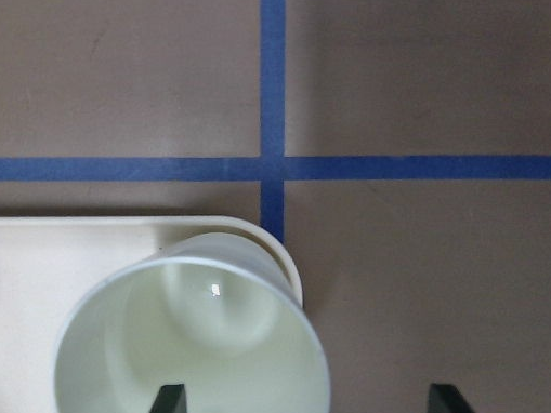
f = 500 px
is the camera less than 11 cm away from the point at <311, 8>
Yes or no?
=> no
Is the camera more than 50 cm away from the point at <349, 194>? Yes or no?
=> no
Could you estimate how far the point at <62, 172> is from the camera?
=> ~21.0 cm
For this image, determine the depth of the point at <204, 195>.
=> ~21.3 cm
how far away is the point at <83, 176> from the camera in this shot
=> ~21.1 cm
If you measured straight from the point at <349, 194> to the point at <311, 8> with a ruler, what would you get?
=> ~7.6 cm
